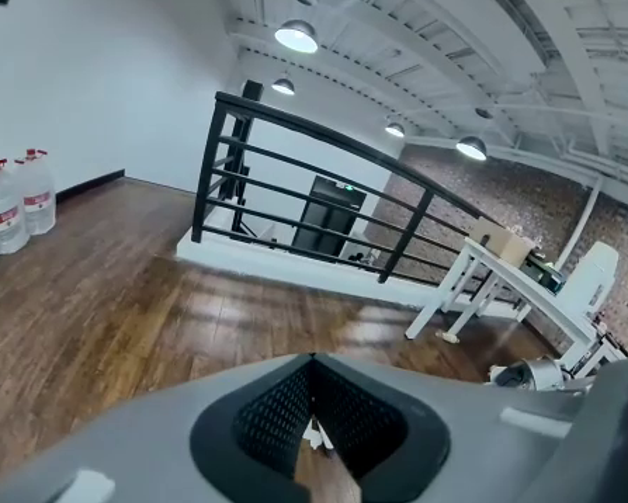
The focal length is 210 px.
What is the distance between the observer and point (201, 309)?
95.1 cm

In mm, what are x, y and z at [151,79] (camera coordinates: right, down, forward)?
(-1932, -2076, 1714)

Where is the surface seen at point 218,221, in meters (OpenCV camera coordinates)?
(-0.787, -0.251, 1.649)

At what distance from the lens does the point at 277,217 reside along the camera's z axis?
1.305 metres

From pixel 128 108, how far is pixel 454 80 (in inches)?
170.42

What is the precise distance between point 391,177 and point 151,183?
693.2cm

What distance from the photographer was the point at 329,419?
9.4 centimetres

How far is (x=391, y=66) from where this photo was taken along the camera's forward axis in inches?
128.26

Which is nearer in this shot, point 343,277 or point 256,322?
point 256,322

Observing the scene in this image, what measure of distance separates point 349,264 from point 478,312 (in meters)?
1.906

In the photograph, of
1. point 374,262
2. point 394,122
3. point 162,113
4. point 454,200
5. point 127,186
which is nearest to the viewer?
point 454,200

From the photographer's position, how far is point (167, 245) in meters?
1.266

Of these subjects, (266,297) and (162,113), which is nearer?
(266,297)

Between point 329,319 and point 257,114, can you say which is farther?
point 329,319

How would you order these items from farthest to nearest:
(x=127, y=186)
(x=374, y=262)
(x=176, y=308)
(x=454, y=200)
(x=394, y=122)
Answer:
(x=374, y=262) > (x=394, y=122) > (x=127, y=186) > (x=454, y=200) > (x=176, y=308)

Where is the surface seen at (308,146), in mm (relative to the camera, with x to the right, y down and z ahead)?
(-147, -2968, 5652)

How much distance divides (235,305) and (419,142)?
711.0cm

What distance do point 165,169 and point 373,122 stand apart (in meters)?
5.735

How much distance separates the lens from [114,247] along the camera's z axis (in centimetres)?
101.0

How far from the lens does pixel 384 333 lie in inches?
51.88

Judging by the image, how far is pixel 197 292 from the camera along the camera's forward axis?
3.382 ft

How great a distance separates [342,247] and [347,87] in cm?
526.0

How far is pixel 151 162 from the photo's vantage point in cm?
246.1
